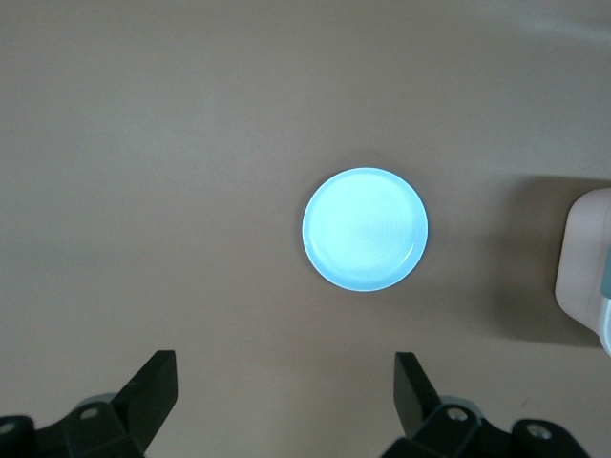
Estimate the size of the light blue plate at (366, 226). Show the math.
Real size ≈ 18.5 cm
Edges: (303, 229), (427, 229)
Size in pixels = 427 − 303 = 124 px
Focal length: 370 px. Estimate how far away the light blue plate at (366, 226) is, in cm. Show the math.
Depth = focal length × real size ÷ size in pixels = 370 × 18.5 ÷ 124 = 55.2 cm
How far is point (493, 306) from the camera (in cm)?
57.6
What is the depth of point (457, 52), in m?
0.532
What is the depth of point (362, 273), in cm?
57.2
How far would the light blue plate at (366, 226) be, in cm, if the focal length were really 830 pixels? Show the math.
Depth = focal length × real size ÷ size in pixels = 830 × 18.5 ÷ 124 = 123.8 cm
